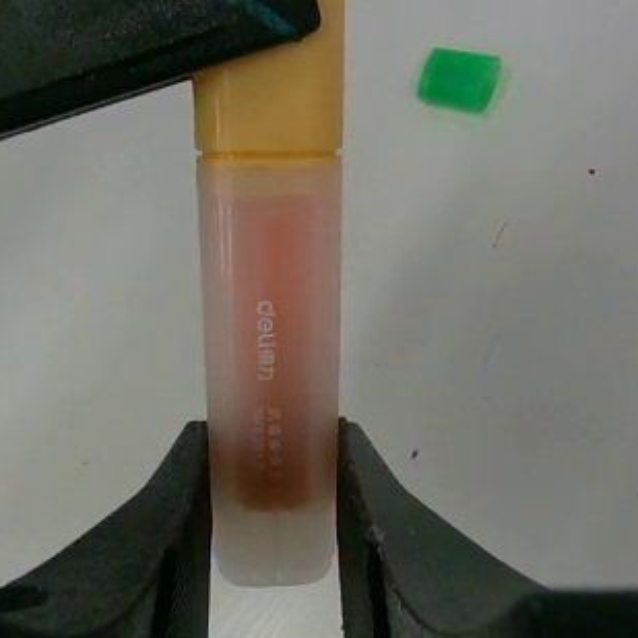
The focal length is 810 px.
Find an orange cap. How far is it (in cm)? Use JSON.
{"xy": [273, 102], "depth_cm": 12.3}
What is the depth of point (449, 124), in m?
0.359
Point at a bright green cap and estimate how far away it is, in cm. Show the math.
Location: (461, 81)
Endpoints: (422, 74), (497, 87)
Span in pixels = √((497 − 422)² + (87 − 74)²) = 76 px
Actual span ≈ 3.4 cm
Depth = focal length × actual span / span in pixels = 810 × 3.4 / 76 = 36.2 cm
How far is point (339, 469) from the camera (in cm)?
13.3
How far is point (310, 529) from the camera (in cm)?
14.3
